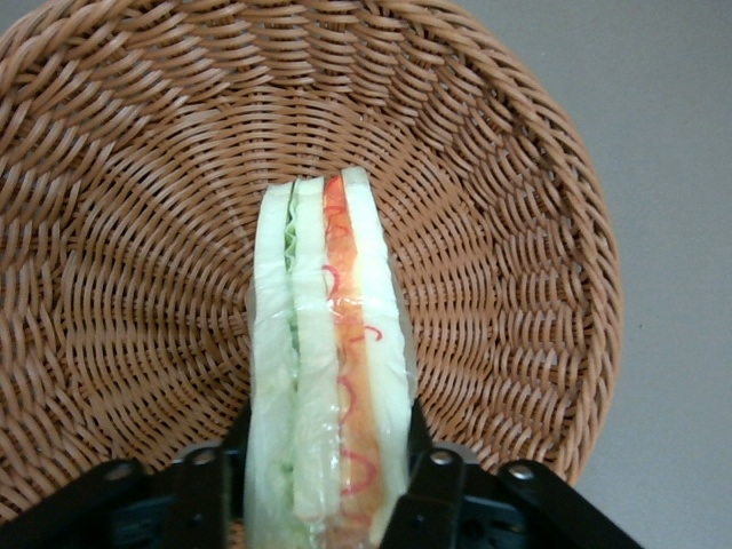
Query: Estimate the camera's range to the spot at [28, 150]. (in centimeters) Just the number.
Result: 17.9
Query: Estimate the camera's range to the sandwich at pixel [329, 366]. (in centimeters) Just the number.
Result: 13.4
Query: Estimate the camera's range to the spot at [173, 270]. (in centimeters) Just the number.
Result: 21.1
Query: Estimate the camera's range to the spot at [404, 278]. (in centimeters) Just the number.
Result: 22.4
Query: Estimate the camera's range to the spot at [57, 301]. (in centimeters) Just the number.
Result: 20.9
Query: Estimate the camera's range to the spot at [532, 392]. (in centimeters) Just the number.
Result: 21.4
